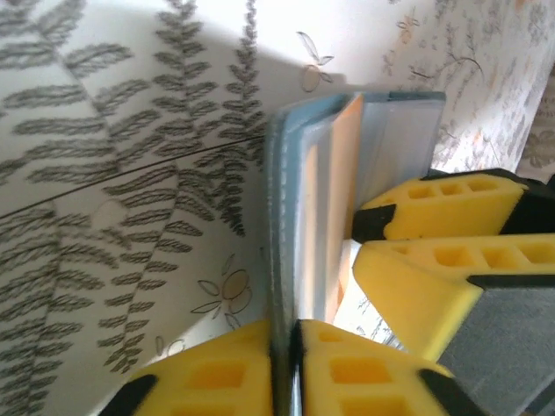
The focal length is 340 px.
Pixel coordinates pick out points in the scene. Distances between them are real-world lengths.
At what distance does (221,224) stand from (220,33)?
0.154 ft

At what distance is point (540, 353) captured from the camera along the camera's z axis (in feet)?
0.312

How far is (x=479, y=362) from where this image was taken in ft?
0.330

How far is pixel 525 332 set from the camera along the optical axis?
9.3 cm

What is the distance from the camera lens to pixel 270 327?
85 millimetres

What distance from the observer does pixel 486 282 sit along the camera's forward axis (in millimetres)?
90

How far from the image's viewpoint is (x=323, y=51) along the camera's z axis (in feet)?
0.337

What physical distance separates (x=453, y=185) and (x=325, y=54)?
0.260 ft

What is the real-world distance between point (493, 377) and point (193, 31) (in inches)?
4.96

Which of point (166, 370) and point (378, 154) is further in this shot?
point (378, 154)

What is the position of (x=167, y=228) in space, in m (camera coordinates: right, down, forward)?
(-0.026, 0.005, 0.081)

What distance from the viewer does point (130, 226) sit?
74mm

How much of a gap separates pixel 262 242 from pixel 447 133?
171 mm

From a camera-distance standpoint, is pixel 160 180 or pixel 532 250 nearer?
pixel 160 180

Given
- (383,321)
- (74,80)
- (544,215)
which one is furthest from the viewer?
(383,321)

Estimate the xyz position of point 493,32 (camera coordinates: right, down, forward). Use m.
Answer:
(0.145, -0.118, 0.226)

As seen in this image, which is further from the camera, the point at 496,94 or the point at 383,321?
the point at 496,94

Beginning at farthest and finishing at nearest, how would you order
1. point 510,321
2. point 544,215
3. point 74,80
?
1. point 544,215
2. point 510,321
3. point 74,80

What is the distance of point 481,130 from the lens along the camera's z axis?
11.63 inches

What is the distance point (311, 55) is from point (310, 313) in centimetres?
7.5

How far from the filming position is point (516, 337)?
0.308 ft

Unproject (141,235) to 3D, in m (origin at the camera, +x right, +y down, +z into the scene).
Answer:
(-0.030, 0.006, 0.076)

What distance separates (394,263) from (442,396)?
55 mm
